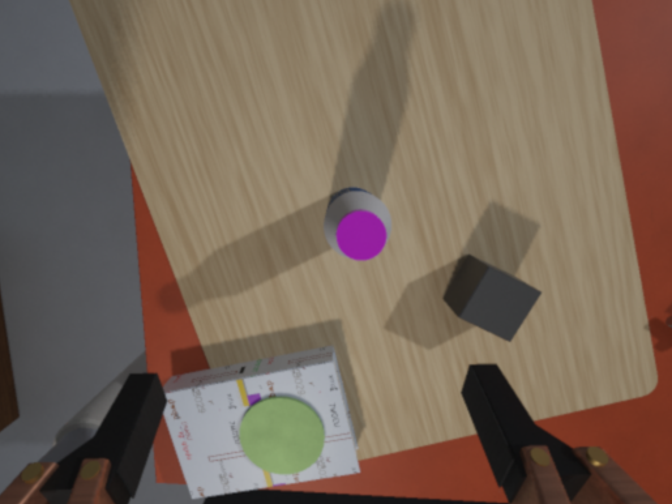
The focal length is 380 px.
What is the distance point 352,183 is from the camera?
359mm

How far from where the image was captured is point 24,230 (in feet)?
4.063

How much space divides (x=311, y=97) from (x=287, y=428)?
0.319m

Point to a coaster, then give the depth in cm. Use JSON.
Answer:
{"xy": [282, 435], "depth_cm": 37.3}

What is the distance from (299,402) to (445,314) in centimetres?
16.9

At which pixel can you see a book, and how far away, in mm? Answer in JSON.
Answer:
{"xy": [225, 404], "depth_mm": 371}

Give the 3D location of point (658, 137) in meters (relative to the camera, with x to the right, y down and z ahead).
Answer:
(0.288, -0.103, 0.352)

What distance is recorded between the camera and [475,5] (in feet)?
1.075

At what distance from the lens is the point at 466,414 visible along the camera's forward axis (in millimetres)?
409

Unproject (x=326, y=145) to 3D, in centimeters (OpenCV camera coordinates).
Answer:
(-0.9, -10.1, 35.2)

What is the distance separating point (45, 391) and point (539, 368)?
1.676 m

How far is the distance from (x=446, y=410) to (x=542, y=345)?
0.117 metres

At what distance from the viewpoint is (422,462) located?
42.3 cm

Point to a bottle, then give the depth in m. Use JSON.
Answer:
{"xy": [356, 225], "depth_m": 0.224}

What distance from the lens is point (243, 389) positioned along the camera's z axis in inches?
14.47

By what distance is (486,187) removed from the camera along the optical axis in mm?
360

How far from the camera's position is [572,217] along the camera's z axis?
0.366 meters

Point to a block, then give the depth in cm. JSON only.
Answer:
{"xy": [491, 298], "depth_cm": 32.9}
